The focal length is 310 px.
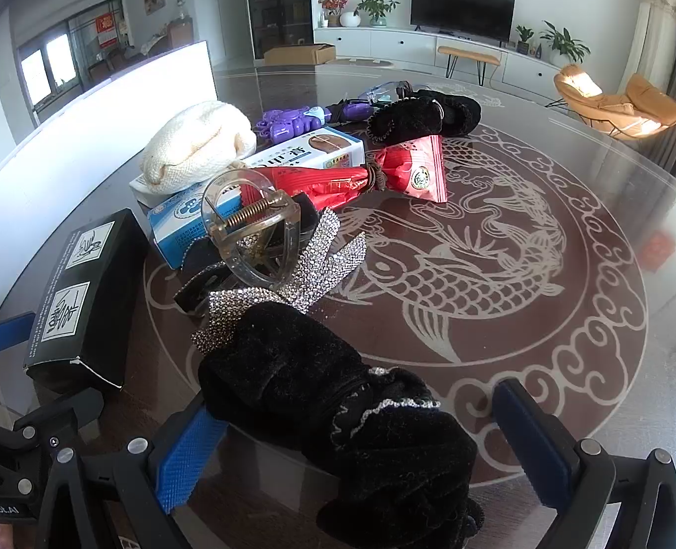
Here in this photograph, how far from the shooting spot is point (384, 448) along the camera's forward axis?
6.8cm

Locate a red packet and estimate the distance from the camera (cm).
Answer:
[357,175], 15.8 cm

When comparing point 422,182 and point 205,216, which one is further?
point 422,182

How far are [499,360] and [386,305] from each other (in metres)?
0.057

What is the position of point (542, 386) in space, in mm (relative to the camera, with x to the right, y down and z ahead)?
(88, 48, 104)

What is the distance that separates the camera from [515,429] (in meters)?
0.080

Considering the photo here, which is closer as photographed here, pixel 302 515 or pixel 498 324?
pixel 302 515

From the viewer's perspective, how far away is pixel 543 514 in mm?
69

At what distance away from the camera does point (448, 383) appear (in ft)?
0.364

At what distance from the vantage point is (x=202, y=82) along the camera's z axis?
32.8cm

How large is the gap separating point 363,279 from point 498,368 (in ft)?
0.247

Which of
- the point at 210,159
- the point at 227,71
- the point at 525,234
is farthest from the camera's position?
the point at 227,71

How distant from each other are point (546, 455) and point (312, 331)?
0.079 m

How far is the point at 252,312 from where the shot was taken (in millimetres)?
98

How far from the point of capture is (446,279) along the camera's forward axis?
0.144 m

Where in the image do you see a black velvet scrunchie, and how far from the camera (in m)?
[357, 423], 0.074 m

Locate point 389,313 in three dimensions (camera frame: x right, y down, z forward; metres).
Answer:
(0.023, 0.017, 0.134)

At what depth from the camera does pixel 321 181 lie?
0.499 feet

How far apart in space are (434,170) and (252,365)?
15.2cm
